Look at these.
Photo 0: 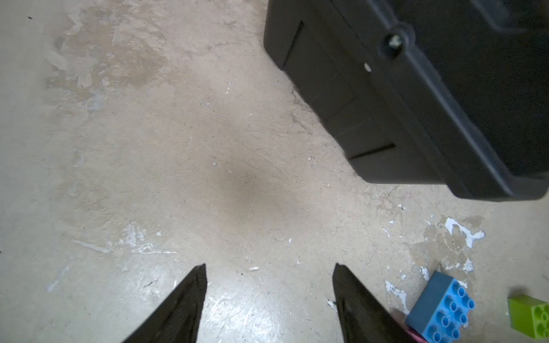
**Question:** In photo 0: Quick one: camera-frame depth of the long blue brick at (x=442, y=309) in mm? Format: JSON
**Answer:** {"result_mm": 186}

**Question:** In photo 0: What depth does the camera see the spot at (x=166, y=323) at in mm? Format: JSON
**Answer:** {"result_mm": 62}

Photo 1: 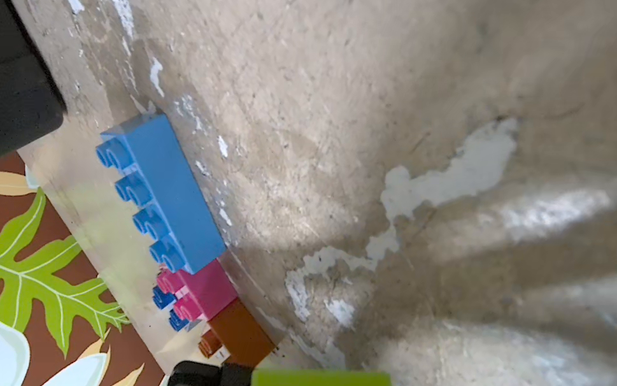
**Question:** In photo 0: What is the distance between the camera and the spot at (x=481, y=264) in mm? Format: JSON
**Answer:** {"result_mm": 228}

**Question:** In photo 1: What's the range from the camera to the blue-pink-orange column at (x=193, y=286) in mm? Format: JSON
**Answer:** {"result_mm": 209}

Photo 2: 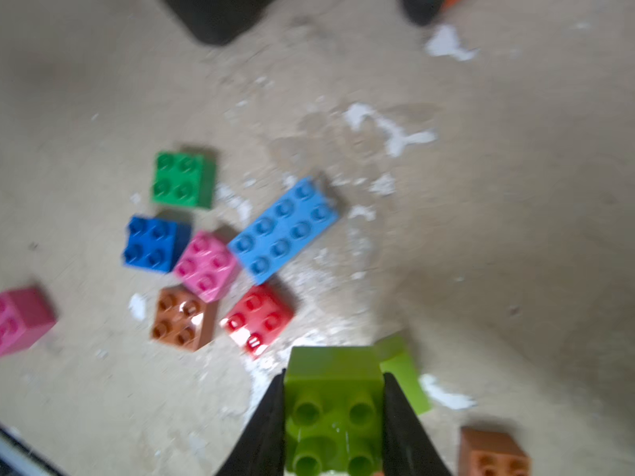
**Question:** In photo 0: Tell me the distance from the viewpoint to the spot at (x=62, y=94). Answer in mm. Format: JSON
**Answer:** {"result_mm": 153}

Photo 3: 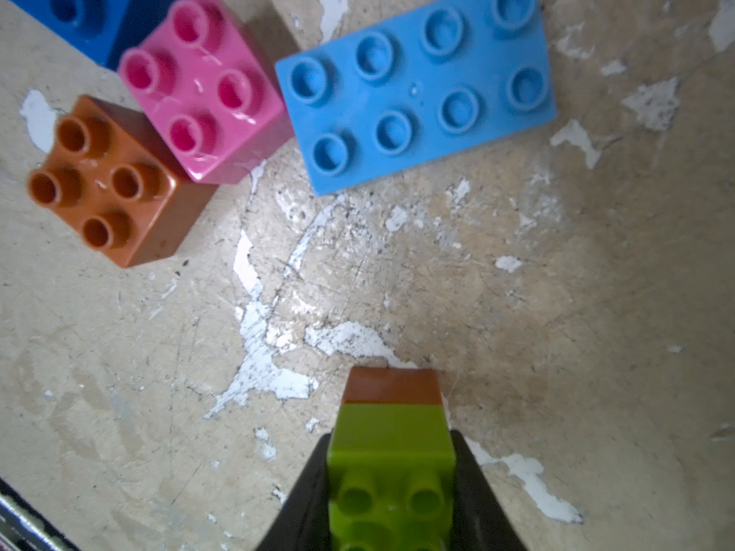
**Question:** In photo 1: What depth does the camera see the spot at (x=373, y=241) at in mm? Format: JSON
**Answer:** {"result_mm": 116}

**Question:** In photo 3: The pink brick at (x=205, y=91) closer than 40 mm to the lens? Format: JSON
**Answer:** {"result": false}

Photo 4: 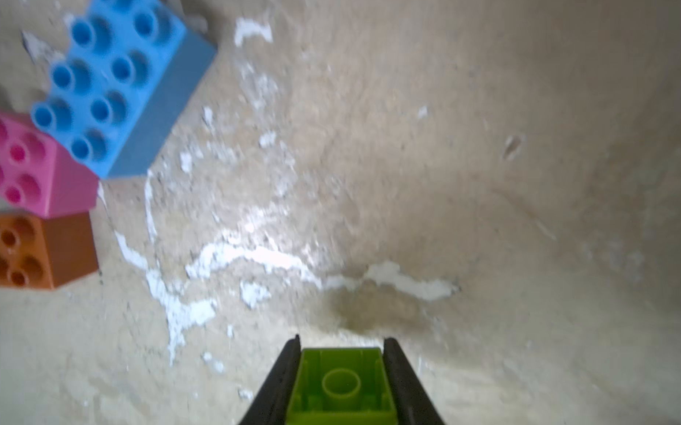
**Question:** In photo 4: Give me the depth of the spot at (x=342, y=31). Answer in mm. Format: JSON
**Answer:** {"result_mm": 96}

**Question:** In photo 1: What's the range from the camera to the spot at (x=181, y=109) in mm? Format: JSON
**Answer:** {"result_mm": 163}

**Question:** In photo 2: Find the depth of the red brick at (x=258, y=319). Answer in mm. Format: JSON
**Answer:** {"result_mm": 167}

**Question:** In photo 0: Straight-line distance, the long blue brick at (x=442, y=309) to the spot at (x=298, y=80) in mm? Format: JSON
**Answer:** {"result_mm": 250}

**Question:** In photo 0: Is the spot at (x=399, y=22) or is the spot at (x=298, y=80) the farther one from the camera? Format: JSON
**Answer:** {"result": "spot at (x=298, y=80)"}

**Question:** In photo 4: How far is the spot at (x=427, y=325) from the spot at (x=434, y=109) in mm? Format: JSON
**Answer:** {"result_mm": 90}

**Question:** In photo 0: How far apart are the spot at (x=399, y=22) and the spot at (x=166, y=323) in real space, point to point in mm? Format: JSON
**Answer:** {"result_mm": 146}

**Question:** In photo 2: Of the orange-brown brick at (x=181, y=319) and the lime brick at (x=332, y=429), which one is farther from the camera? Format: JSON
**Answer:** {"result": "orange-brown brick"}

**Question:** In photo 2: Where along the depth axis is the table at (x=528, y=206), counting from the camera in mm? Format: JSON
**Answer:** {"result_mm": 164}

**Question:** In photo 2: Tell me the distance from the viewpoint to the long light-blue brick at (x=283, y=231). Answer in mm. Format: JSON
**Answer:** {"result_mm": 166}

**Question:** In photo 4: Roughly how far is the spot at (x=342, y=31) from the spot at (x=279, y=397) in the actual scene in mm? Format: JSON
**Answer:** {"result_mm": 118}

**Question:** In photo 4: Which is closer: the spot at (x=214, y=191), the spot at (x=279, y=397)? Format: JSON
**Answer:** {"result": "spot at (x=279, y=397)"}

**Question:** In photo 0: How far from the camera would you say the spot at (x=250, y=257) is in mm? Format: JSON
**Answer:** {"result_mm": 170}

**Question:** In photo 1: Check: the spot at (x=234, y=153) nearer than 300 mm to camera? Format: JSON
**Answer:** {"result": true}

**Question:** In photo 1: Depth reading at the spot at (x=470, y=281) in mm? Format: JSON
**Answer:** {"result_mm": 98}

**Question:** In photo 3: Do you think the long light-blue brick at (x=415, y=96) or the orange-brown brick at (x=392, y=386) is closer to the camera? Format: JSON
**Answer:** {"result": "long light-blue brick"}

